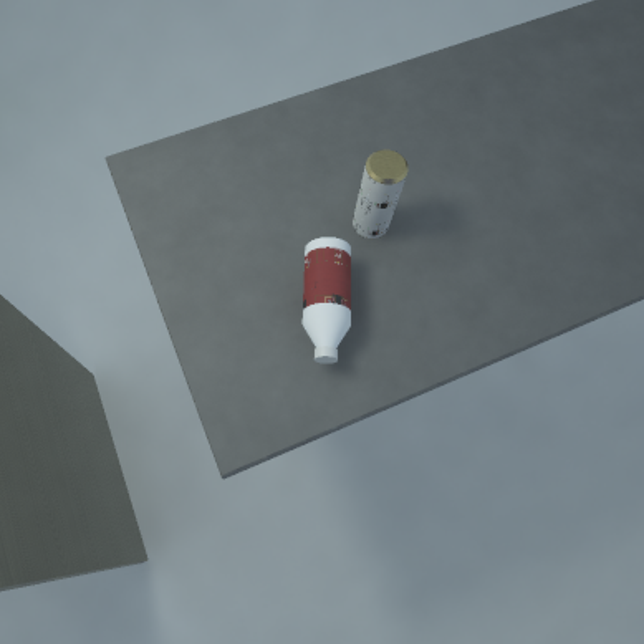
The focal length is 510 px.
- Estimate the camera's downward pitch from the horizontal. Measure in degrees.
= 67
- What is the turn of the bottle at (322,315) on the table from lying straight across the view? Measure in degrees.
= 89
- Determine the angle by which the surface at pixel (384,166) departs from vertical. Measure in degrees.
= 90
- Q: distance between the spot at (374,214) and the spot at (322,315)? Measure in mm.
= 165
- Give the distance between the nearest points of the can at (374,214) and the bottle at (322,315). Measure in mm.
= 45
